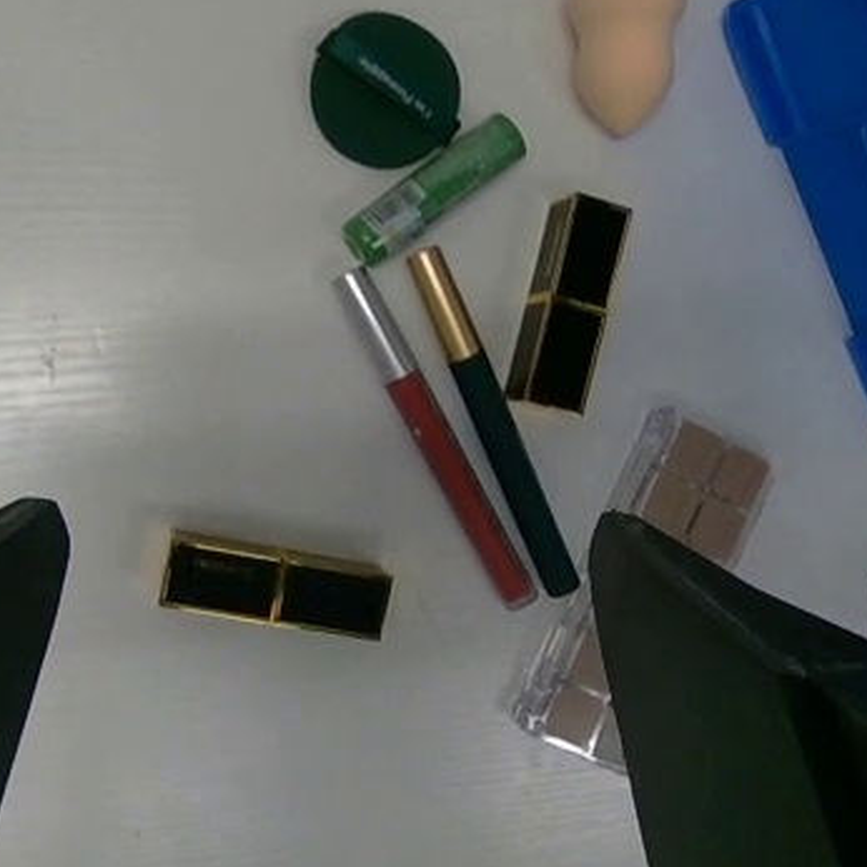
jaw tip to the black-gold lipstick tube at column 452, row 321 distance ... 19.6 cm
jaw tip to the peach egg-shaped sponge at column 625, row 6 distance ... 24.9 cm
